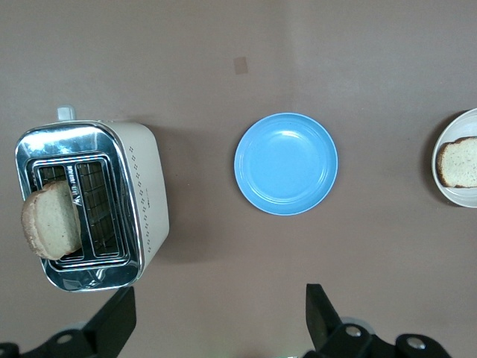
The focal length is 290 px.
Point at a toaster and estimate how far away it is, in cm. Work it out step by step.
Location: (108, 160)
Edges: (79, 120), (113, 288)
Size in the image = sqrt((113 - 79)**2 + (288 - 120)**2) = 171 px
True size ~ 24.4 cm
Depth = focal length * true size / size in the image = 290 * 24.4 / 171 = 41.4 cm
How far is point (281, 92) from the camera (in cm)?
54.9
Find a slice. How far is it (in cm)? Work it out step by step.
Location: (50, 219)
Edges: (39, 190), (62, 255)
Size in the image = sqrt((62 - 39)**2 + (255 - 190)**2) = 69 px
True size ~ 9.5 cm
Depth = focal length * true size / size in the image = 290 * 9.5 / 69 = 39.9 cm
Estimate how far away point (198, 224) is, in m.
0.60
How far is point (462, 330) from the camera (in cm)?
65.0
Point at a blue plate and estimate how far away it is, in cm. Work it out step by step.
Location: (285, 165)
Edges: (234, 164), (337, 164)
Size in the image = 337 - 234 = 103 px
True size ~ 19.9 cm
Depth = focal length * true size / size in the image = 290 * 19.9 / 103 = 56.0 cm
